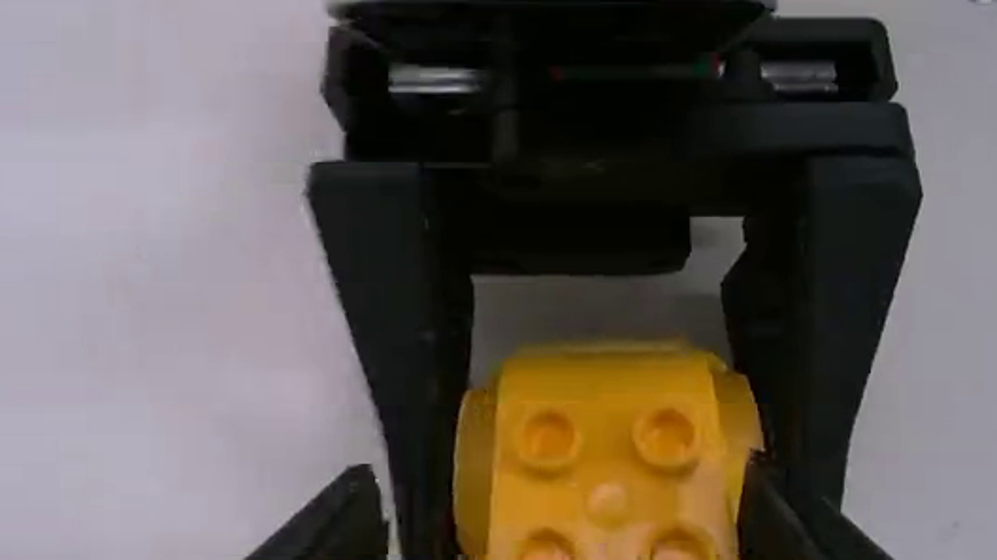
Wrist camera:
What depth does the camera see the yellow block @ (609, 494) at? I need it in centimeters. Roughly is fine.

roughly 10 centimetres

